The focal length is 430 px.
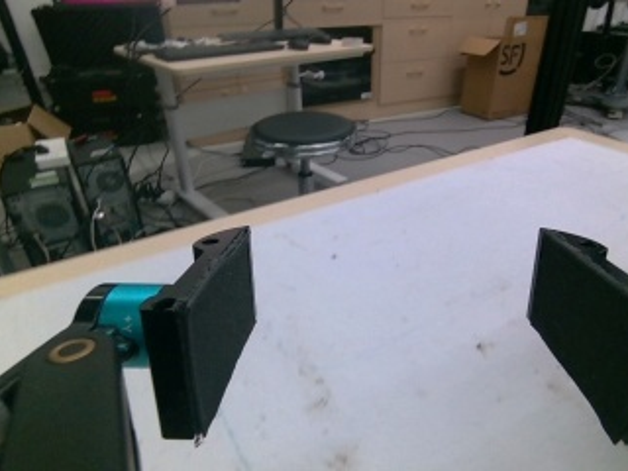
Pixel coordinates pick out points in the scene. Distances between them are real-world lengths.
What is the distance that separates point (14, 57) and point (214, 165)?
3.825ft

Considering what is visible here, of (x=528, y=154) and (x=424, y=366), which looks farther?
(x=528, y=154)

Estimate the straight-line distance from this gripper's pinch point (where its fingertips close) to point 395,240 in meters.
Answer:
0.31

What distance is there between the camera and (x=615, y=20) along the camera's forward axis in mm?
3743

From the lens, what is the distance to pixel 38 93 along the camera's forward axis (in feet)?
8.09

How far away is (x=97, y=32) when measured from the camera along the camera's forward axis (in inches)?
96.31

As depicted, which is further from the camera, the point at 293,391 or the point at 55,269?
the point at 55,269

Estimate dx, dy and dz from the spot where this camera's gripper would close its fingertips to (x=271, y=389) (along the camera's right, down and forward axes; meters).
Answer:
(-0.046, 0.090, 0.160)

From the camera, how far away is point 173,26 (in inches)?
87.41

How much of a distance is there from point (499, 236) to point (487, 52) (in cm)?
289.8

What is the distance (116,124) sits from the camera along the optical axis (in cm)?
256.3

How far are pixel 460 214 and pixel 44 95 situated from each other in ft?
8.98

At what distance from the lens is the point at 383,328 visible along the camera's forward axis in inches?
12.30

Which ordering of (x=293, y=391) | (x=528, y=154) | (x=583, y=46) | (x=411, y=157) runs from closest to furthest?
1. (x=293, y=391)
2. (x=528, y=154)
3. (x=411, y=157)
4. (x=583, y=46)

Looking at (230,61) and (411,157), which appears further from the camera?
(411,157)

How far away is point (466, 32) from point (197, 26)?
1974 millimetres

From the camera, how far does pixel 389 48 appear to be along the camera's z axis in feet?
9.54

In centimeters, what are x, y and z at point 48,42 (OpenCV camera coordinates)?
(-143.1, -104.7, 242.7)

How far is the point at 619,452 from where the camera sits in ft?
0.72

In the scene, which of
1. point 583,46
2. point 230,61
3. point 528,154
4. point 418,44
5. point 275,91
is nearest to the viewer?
point 528,154

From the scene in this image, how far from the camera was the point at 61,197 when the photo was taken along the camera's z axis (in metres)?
1.31

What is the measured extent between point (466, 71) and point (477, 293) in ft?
10.60

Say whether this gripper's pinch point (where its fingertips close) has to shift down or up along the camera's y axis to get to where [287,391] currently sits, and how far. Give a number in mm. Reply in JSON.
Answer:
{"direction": "down", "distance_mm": 91}

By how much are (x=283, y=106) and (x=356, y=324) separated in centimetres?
185.3

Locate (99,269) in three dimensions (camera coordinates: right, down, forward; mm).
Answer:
(-192, 31, 399)

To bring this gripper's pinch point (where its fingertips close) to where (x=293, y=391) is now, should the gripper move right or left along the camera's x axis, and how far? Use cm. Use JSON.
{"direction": "left", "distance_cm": 3.2}

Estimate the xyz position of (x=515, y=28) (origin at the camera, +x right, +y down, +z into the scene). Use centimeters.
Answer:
(136.7, -140.7, 276.6)
